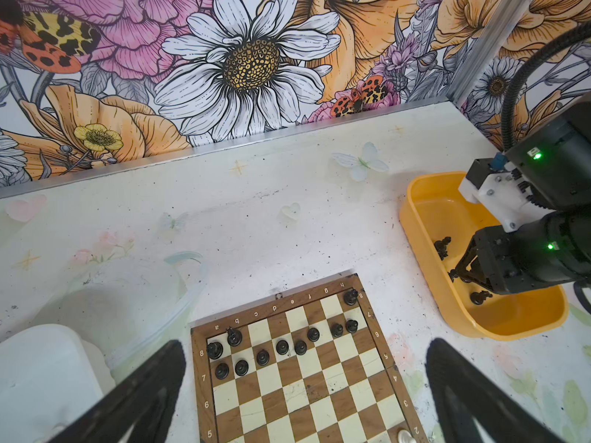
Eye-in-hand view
Question: Rotating the image by a half turn, which half holds the yellow tray at <437, 214>, right or left? Answer in JSON.
Answer: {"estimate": "left"}

Question: To put the yellow tray at <437, 214> dead centre, is aiming the camera a bit more to the left the correct fix? Answer in JSON.
Answer: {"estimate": "no"}

Question: Nudging the black chessmen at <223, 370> sideways with fingers on its right side in the camera's view: away from the gripper or toward the gripper? Answer in JSON.
Answer: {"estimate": "away from the gripper"}

Question: Suppose a check flags an error unless the black chessmen sits left of the gripper from the camera's view. Would the check pass? Answer in JSON.
Answer: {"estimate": "yes"}

